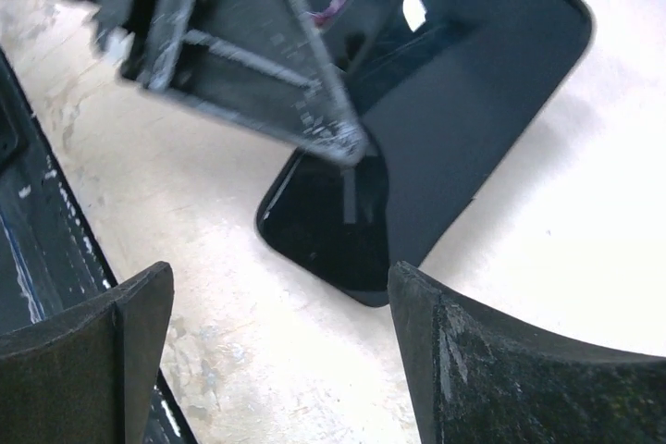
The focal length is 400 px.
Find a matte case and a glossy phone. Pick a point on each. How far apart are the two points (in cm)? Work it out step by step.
Matte case: at (460, 120), depth ≈ 16.0 cm
Glossy phone: at (320, 230), depth ≈ 17.5 cm
Gap in the image plane ≈ 7.0 cm
Depth gap = 17.5 - 16.0 = 1.5 cm
Straight-line distance = √(gap in the image plane² + depth gap²) = √(7.0² + 1.5²) = 7.2 cm
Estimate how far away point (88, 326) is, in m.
0.087
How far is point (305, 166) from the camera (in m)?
0.169
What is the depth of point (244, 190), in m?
0.255
